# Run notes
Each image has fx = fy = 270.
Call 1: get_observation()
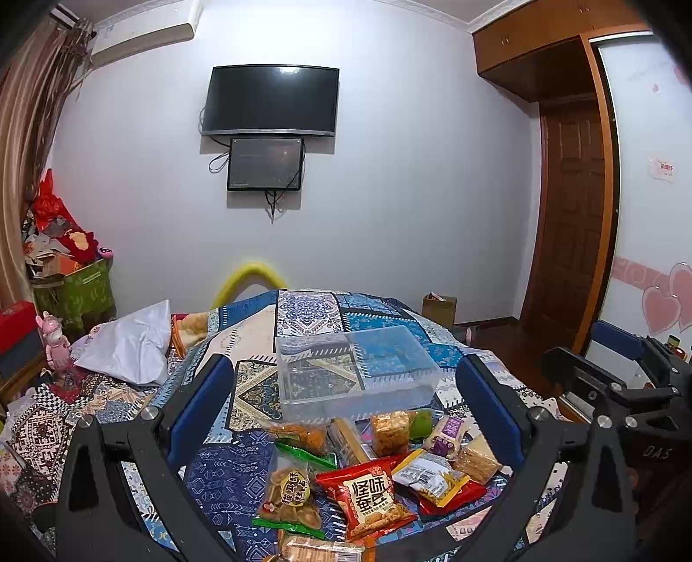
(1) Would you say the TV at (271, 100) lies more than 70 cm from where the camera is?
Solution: yes
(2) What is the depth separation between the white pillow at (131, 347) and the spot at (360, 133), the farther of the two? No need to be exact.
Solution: 73 cm
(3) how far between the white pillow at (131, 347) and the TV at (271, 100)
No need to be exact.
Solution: 132 cm
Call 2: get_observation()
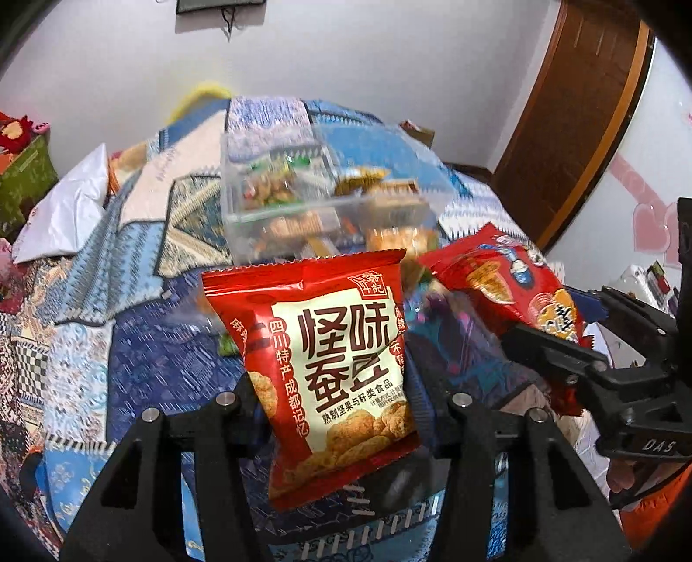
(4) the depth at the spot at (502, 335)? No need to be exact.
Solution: 11 cm
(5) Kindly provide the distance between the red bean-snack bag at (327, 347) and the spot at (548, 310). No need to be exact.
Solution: 12 cm
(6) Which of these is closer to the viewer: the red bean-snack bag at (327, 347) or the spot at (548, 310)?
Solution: the red bean-snack bag at (327, 347)
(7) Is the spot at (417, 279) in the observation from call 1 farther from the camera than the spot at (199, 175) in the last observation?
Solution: yes
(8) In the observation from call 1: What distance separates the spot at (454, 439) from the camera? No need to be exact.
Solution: 28 cm
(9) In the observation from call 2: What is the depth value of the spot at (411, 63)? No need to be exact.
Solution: 111 cm
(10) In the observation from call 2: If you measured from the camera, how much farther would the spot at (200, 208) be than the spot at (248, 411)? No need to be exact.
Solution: 25 cm
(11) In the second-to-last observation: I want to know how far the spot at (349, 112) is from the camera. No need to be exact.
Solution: 134 cm
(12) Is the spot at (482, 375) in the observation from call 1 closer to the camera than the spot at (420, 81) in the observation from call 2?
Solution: yes
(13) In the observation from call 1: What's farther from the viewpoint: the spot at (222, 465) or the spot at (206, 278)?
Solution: the spot at (206, 278)
